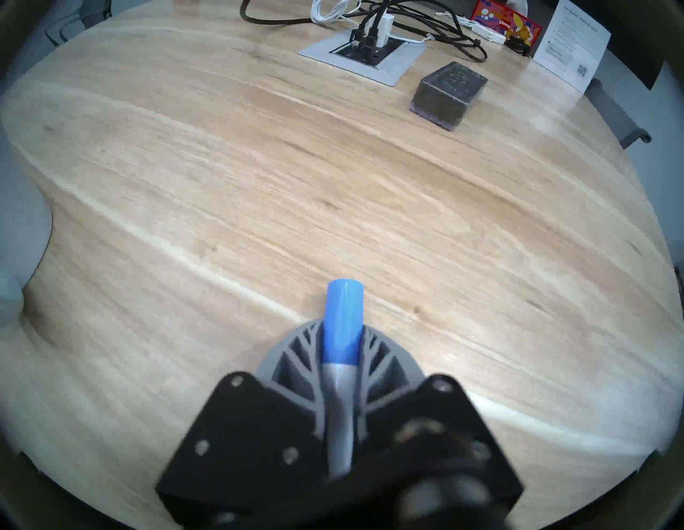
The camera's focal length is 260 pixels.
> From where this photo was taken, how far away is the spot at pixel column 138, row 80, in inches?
7.9 in.
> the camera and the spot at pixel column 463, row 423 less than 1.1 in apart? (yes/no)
No.
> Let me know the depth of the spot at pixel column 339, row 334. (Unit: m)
0.098 m.
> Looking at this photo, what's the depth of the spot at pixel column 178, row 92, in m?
0.196 m.
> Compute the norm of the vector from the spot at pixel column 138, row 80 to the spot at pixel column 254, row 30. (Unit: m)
0.190 m.
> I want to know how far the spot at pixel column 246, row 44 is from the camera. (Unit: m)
0.270 m.
